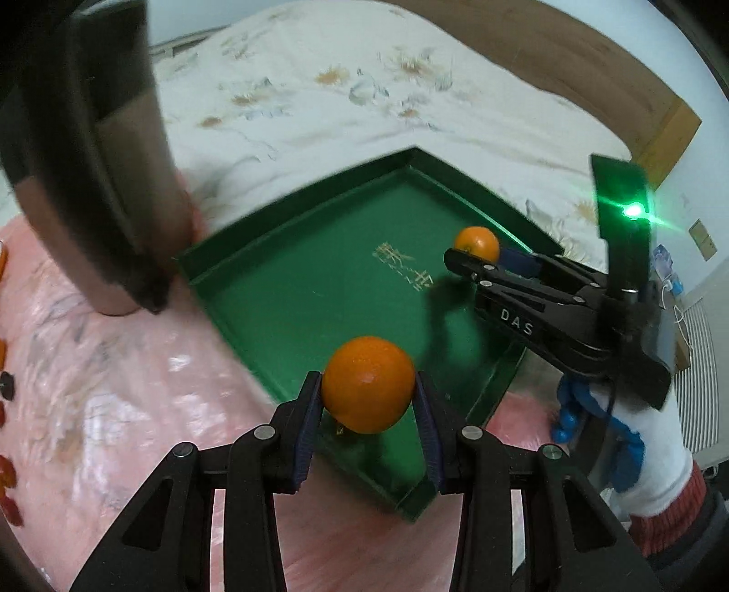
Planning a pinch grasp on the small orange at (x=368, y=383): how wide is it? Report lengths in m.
about 0.037 m
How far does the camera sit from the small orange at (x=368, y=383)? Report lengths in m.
about 0.102 m
